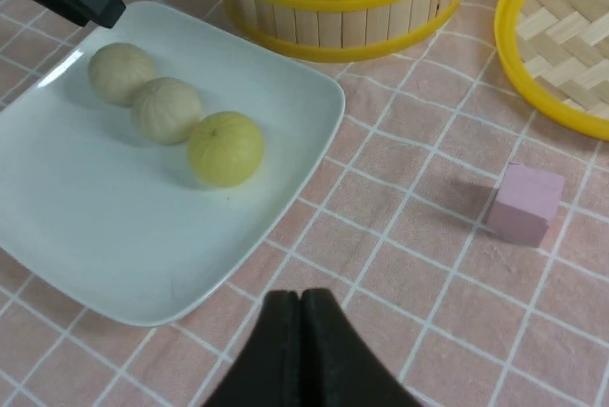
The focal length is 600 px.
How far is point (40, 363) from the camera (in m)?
0.373
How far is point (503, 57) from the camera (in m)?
0.462
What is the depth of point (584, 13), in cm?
47.4
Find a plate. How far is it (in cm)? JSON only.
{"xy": [102, 228], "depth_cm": 42.2}
